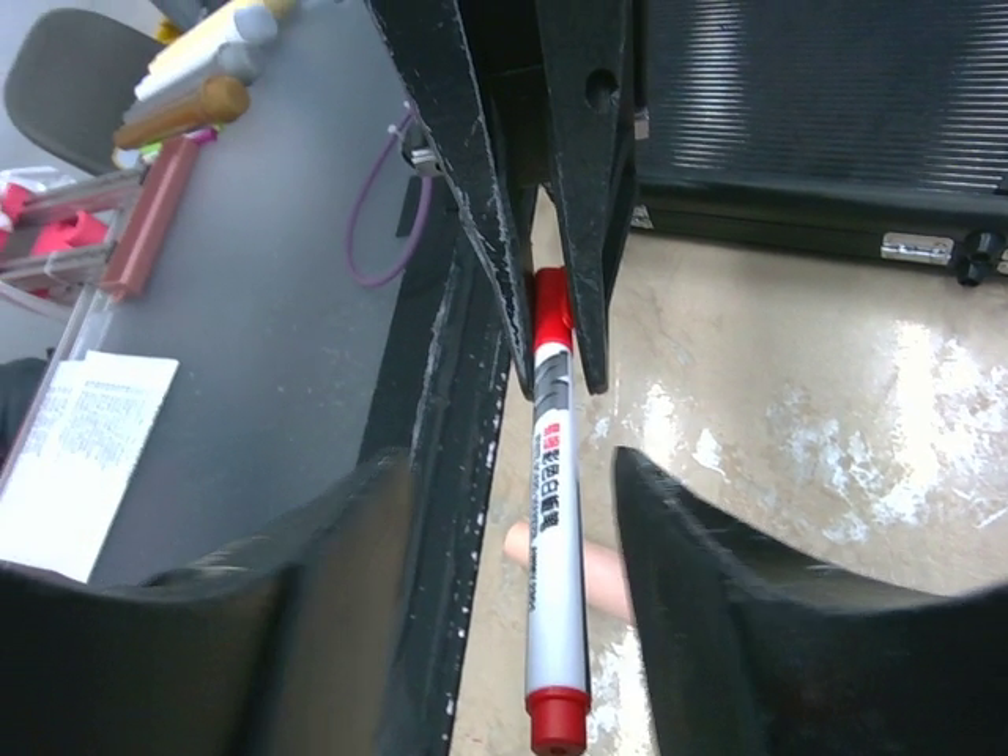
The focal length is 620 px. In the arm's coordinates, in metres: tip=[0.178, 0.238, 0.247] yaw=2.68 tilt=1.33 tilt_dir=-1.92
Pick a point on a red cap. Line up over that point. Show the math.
Red cap: at (558, 709)
Spot straight below the gripper: (687, 581)
Error right in the image ≈ 0.021 m (as if seen from straight overhead; perspective puts the point's pixel left of the landing spot)
Error up in the image ≈ -0.052 m
Image right, in the arm's axes = (cos(yaw), sin(yaw)) = (cos(2.68), sin(2.68)) = (-0.895, 0.445)
Image up, in the arm's axes = (-sin(yaw), cos(yaw)) = (-0.445, -0.895)
Move = error right × image right + error up × image up = 0.021 × (-0.895, 0.445) + (-0.052) × (-0.445, -0.895) = (0.004, 0.056) m
Goal = tip + move = (0.178, 0.238) + (0.004, 0.056) = (0.182, 0.294) m
Distance to move = √(0.004² + 0.056²) = 0.056 m
Lined up before moving (within 0.02 m)? 0.056 ≥ 0.02, so no
